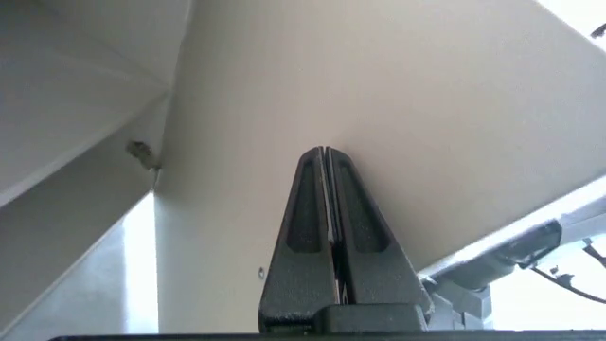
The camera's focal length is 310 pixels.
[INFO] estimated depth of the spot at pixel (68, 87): 40.1 centimetres
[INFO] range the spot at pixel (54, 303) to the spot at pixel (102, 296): 8.2 centimetres
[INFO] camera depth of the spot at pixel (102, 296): 65.9 centimetres
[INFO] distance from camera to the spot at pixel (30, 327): 57.5 centimetres
